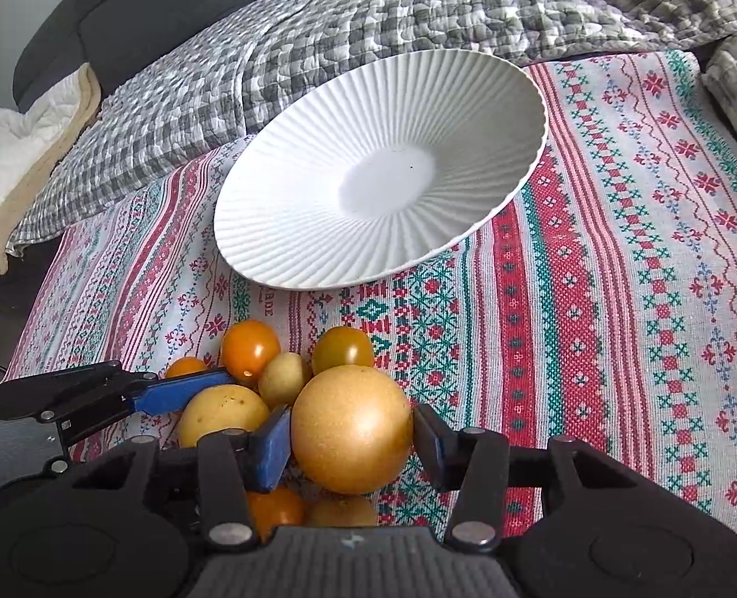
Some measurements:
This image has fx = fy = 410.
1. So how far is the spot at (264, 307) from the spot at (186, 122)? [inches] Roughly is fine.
11
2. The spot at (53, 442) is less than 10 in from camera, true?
yes
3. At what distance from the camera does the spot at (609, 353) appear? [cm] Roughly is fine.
15
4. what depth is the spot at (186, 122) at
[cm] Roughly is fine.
38
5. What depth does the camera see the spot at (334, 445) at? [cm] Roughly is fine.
11
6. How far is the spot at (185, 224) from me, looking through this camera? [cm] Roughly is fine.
34
